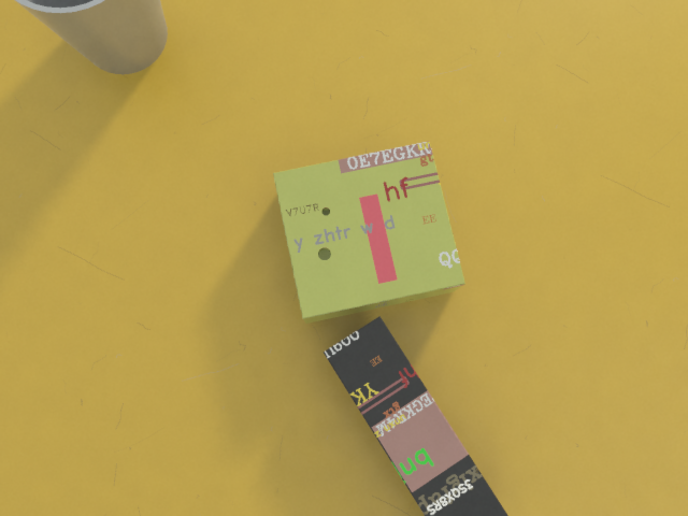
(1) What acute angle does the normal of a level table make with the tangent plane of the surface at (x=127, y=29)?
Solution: 8 degrees.
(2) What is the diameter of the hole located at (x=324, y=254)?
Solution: 7 mm.
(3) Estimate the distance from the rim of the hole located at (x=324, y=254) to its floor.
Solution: 5 mm.
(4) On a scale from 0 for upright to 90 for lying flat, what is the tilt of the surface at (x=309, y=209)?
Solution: 90 degrees.
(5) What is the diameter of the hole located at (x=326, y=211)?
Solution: 5 mm.
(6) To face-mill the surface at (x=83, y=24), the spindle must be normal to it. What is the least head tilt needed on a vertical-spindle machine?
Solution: 82 degrees.
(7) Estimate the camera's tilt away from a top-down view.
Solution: 10 degrees.
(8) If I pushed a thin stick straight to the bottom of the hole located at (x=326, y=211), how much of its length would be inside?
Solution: 6 mm.
